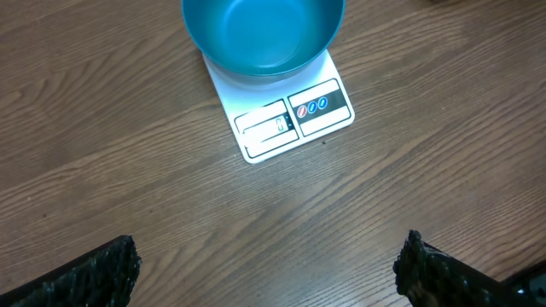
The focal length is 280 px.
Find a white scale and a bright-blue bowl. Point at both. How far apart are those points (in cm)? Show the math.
White scale: pixel (287, 111), depth ≈ 35.0 cm
Bright-blue bowl: pixel (262, 37), depth ≈ 34.2 cm
Offset in the image plane ≈ 9.6 cm
Depth offset = 35.0 − 34.2 = 0.8 cm
Straight-line distance = √(offset in the image plane² + depth offset²) = √(9.6² + 0.8²) = 9.6 cm
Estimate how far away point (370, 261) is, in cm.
34.7
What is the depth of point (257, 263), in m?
0.347
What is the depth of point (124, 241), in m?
0.089
